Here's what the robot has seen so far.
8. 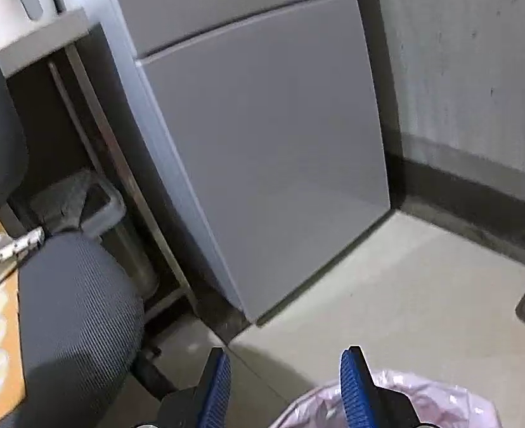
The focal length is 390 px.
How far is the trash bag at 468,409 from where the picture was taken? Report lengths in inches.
12.4
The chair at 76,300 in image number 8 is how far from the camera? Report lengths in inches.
13.1
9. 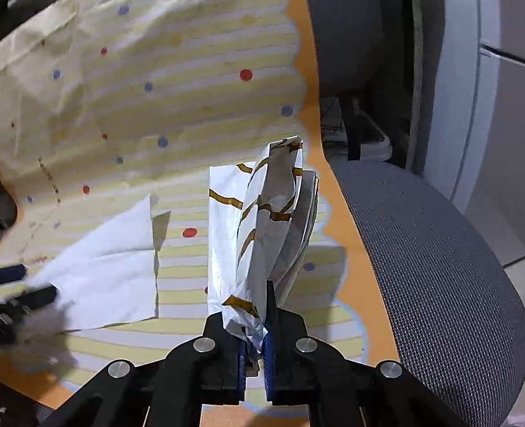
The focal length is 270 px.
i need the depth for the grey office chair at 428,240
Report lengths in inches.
8.1
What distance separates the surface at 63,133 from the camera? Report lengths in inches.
12.9
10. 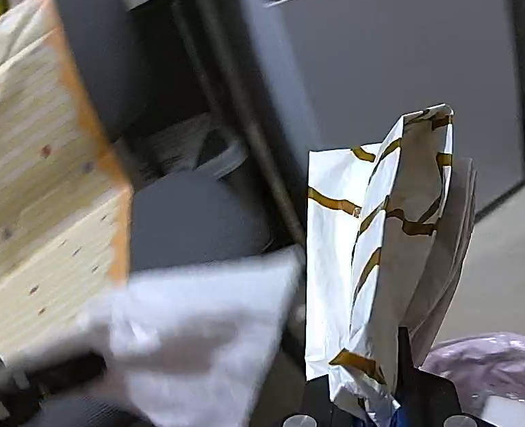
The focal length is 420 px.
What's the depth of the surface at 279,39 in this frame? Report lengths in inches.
24.3
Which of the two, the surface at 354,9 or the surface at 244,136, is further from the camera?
surface at 244,136
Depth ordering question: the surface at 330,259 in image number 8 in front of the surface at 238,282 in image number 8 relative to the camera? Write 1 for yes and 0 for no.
0
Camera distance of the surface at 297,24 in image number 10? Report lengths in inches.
23.2
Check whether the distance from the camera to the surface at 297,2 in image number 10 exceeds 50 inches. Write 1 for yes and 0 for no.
0
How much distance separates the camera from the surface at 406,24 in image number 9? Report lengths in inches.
14.5
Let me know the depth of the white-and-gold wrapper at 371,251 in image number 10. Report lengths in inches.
4.0
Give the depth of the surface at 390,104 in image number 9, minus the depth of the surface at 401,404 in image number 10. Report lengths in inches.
18.8
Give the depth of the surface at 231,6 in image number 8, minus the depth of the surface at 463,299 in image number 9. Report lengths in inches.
17.3
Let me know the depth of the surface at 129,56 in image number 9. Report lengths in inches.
10.9
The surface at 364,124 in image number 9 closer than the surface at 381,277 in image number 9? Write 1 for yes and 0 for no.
0
